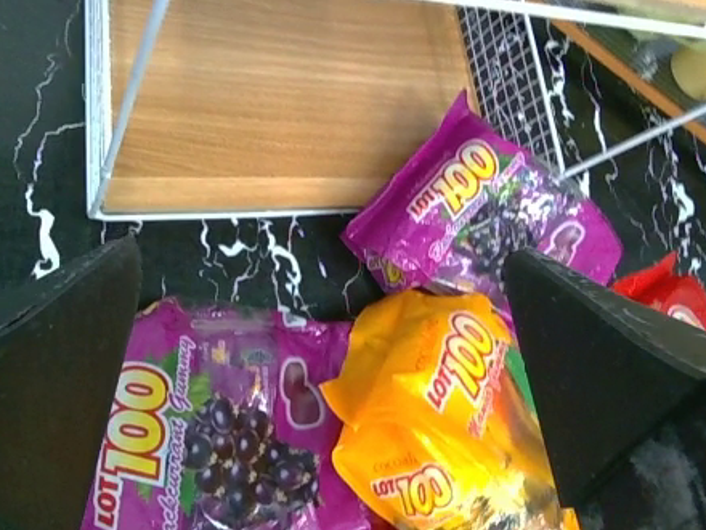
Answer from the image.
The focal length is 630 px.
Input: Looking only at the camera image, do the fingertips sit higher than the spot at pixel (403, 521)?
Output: yes
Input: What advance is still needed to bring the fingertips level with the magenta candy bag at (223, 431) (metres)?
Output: 0.014 metres
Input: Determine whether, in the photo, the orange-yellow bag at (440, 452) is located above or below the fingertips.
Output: below
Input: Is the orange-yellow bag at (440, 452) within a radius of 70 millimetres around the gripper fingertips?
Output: no
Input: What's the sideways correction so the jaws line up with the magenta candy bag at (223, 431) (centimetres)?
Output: left: 5.0 centimetres
